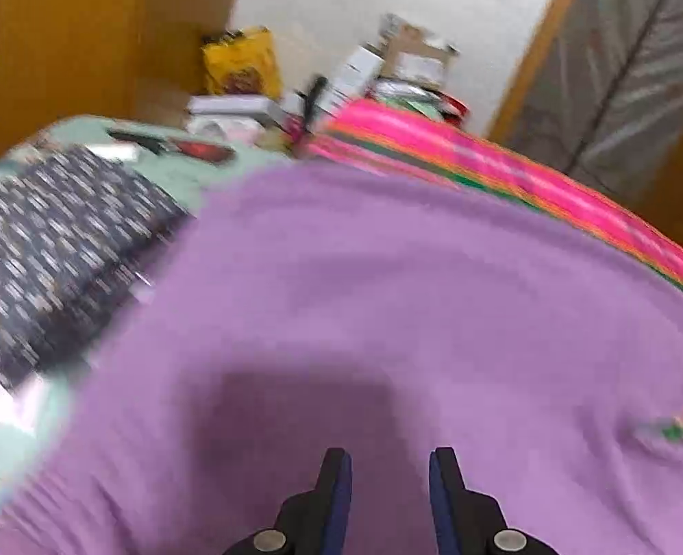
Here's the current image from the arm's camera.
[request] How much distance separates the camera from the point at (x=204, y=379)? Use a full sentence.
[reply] Looking through the camera, the point at (x=204, y=379) is about 17 cm away.
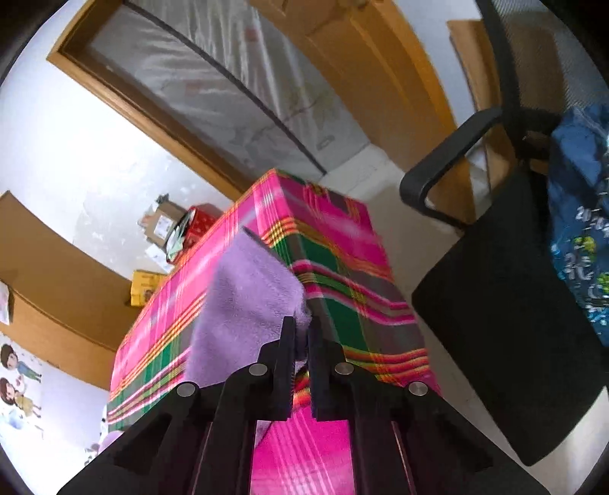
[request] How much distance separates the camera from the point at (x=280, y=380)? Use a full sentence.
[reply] Looking through the camera, the point at (x=280, y=380) is about 8 cm away.
